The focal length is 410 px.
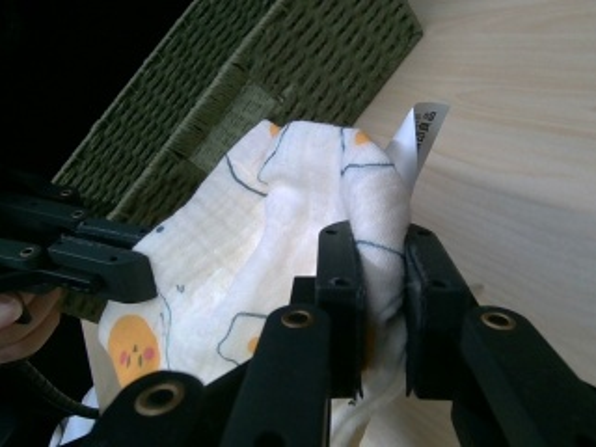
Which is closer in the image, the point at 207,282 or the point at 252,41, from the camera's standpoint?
the point at 207,282

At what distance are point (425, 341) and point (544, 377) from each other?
2.4cm

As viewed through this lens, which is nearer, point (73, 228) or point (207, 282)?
point (207, 282)

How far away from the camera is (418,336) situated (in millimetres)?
75

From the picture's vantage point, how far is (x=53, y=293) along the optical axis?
23.6cm

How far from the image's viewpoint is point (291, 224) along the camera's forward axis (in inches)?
4.98

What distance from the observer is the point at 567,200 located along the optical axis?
212mm

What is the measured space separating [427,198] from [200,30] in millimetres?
397

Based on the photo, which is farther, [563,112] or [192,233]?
[563,112]

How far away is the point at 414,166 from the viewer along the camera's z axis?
5.17 inches

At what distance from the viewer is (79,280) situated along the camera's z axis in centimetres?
17.1

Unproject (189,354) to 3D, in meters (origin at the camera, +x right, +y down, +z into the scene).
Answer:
(-0.034, 0.041, 0.130)

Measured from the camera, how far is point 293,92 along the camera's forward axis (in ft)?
1.11

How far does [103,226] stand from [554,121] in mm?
260

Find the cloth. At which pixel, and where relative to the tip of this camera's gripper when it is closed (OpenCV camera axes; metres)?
(293,203), offset (-0.020, -0.013, 0.017)

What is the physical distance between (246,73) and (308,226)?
0.23 m

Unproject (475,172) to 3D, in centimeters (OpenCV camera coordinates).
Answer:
(11.9, -3.4, 26.1)

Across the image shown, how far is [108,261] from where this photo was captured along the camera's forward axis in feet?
0.54
